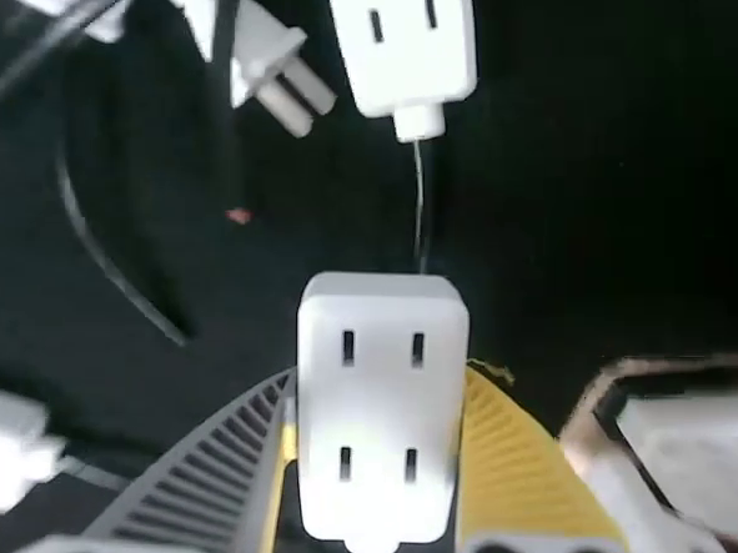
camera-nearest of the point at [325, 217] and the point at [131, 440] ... the point at [325, 217]
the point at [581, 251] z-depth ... 160 millimetres
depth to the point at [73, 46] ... 143 millimetres
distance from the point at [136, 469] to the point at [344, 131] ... 138 millimetres
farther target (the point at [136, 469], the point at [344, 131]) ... the point at [136, 469]
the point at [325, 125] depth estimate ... 149 millimetres
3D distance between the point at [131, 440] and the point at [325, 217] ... 105 millimetres
